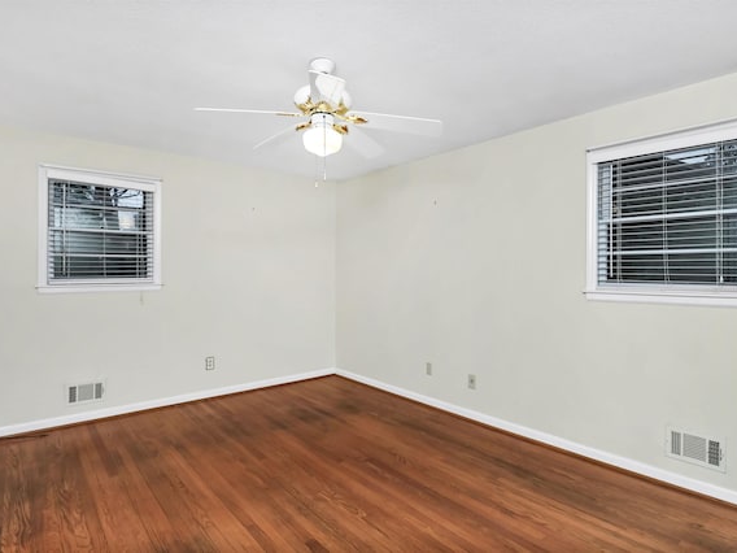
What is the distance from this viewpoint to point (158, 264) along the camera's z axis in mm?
4185

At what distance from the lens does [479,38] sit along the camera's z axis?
2.13m

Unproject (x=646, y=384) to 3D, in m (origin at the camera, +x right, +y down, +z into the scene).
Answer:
(1.82, 0.71, 2.85)

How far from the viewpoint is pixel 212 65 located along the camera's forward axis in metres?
2.38

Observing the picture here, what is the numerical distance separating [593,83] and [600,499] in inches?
97.5

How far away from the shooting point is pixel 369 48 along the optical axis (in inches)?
86.8

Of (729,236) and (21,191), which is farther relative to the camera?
(21,191)

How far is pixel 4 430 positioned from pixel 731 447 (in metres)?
5.08

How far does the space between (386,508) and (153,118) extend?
312cm

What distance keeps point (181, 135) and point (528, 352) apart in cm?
339

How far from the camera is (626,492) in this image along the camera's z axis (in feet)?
8.66

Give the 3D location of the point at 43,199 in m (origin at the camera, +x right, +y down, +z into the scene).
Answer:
(-2.70, -0.64, 3.60)

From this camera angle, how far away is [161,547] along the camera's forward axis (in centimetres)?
211

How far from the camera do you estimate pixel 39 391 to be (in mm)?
3601

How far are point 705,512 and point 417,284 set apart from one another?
2.75 m

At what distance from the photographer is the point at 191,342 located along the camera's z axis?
14.5 feet

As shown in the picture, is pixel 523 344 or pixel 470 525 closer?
pixel 470 525

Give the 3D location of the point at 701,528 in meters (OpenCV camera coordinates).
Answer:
(1.73, 1.32, 2.27)

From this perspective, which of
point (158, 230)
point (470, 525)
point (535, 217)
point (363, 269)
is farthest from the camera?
point (363, 269)

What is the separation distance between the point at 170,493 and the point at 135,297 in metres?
2.09

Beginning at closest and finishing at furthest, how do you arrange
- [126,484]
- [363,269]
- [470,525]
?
1. [470,525]
2. [126,484]
3. [363,269]

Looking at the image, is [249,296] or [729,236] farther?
[249,296]

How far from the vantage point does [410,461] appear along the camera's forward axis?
3066 mm
